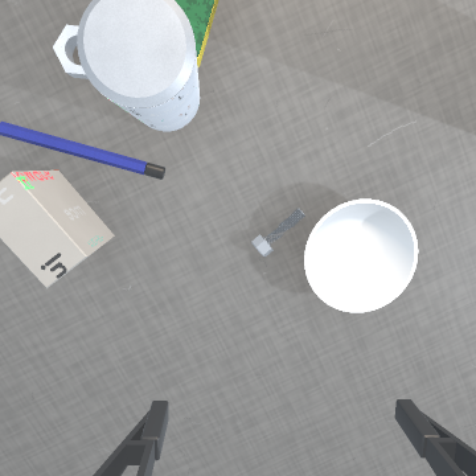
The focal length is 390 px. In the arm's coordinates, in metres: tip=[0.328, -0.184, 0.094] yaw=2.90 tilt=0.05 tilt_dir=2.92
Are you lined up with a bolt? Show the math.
Bolt: at (277, 233)
Spot straight below the gripper: (239, 271)
Gap right in the picture: about 0.029 m
Gap up in the picture: about 0.035 m
Picture right, in the arm's axes = (cos(yaw), sin(yaw)) = (cos(2.90), sin(2.90)) = (-0.971, 0.239)
Picture up, in the arm's axes = (-sin(yaw), cos(yaw)) = (-0.239, -0.971)
Move = gap right * picture right + gap up * picture up = 0.029 * (-0.971, 0.239) + 0.035 * (-0.239, -0.971) = (-0.037, -0.027) m
Goal = tip + move = (0.328, -0.184) + (-0.037, -0.027) = (0.291, -0.211) m
Length of the move = sqrt((-0.037)^2 + (-0.027)^2) = 0.046 m
Lined up (within 0.02 m)? 0.046 >= 0.02, so no
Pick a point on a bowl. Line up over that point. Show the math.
Bowl: at (361, 255)
Spot straight below the gripper: (239, 271)
Gap right in the picture: about 0.106 m
Gap up in the picture: about 0.014 m
Picture right, in the arm's axes = (cos(yaw), sin(yaw)) = (cos(2.90), sin(2.90)) = (-0.971, 0.239)
Picture up, in the arm's axes = (-sin(yaw), cos(yaw)) = (-0.239, -0.971)
Move = gap right * picture right + gap up * picture up = 0.106 * (-0.971, 0.239) + 0.014 * (-0.239, -0.971) = (-0.106, 0.012) m
Goal = tip + move = (0.328, -0.184) + (-0.106, 0.012) = (0.222, -0.172) m
Length of the move = sqrt((-0.106)^2 + 0.012^2) = 0.107 m
Lined up to begin with (within 0.02 m)? 0.107 >= 0.02, so no
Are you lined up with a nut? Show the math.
Nut: at (68, 50)
Spot straight below the gripper: (239, 271)
Gap right in the picture: about -0.128 m
Gap up in the picture: about 0.170 m
Picture right, in the arm's axes = (cos(yaw), sin(yaw)) = (cos(2.90), sin(2.90)) = (-0.971, 0.239)
Picture up, in the arm's axes = (-sin(yaw), cos(yaw)) = (-0.239, -0.971)
Move = gap right * picture right + gap up * picture up = -0.128 * (-0.971, 0.239) + 0.170 * (-0.239, -0.971) = (0.084, -0.196) m
Goal = tip + move = (0.328, -0.184) + (0.084, -0.196) = (0.412, -0.380) m
Length of the move = sqrt(0.084^2 + (-0.196)^2) = 0.213 m
Lined up (within 0.02 m)? 0.213 >= 0.02, so no
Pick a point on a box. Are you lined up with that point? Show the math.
Box: at (42, 222)
Spot straight below the gripper: (239, 271)
Gap right in the picture: about -0.129 m
Gap up in the picture: about 0.054 m
Picture right, in the arm's axes = (cos(yaw), sin(yaw)) = (cos(2.90), sin(2.90)) = (-0.971, 0.239)
Picture up, in the arm's axes = (-sin(yaw), cos(yaw)) = (-0.239, -0.971)
Move = gap right * picture right + gap up * picture up = -0.129 * (-0.971, 0.239) + 0.054 * (-0.239, -0.971) = (0.112, -0.083) m
Goal = tip + move = (0.328, -0.184) + (0.112, -0.083) = (0.440, -0.267) m
Length of the move = sqrt(0.112^2 + (-0.083)^2) = 0.139 m
Lined up (within 0.02 m)? 0.139 >= 0.02, so no
